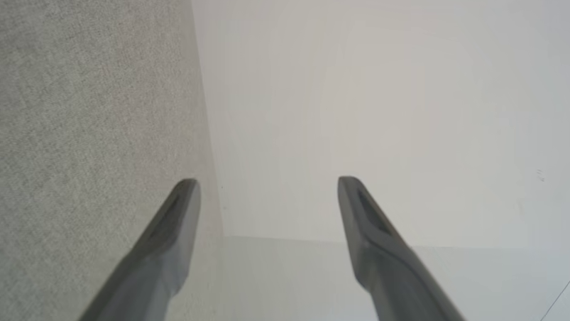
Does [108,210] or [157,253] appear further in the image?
[108,210]

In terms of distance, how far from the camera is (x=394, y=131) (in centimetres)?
66.8

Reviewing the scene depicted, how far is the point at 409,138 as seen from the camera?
67.6 cm

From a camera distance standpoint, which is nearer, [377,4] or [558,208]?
[377,4]

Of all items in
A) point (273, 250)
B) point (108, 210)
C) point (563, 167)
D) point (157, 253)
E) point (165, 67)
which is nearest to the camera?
point (157, 253)

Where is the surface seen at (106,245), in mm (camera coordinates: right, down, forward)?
(-105, 50, 208)

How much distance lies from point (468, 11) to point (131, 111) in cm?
52.2

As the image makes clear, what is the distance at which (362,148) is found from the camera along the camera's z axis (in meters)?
0.701

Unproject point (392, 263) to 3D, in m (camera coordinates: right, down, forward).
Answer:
(0.023, 0.022, 0.077)

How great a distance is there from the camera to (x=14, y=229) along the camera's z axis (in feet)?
0.473

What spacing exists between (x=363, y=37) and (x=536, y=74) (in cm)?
29.4

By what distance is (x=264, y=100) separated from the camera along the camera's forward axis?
0.652 m

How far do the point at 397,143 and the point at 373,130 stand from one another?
0.179ft

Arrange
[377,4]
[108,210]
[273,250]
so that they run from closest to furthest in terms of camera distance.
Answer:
[108,210]
[377,4]
[273,250]

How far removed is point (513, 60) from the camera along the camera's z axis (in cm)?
55.9

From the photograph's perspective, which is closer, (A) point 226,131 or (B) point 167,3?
(B) point 167,3

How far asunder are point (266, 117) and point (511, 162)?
47.8cm

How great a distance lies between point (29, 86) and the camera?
14.5cm

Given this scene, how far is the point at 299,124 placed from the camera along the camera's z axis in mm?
680

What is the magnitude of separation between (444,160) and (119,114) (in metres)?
0.639

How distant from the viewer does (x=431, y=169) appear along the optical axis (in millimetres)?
714

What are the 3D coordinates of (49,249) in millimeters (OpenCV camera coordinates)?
(-111, 42, 164)

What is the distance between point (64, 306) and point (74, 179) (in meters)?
0.064
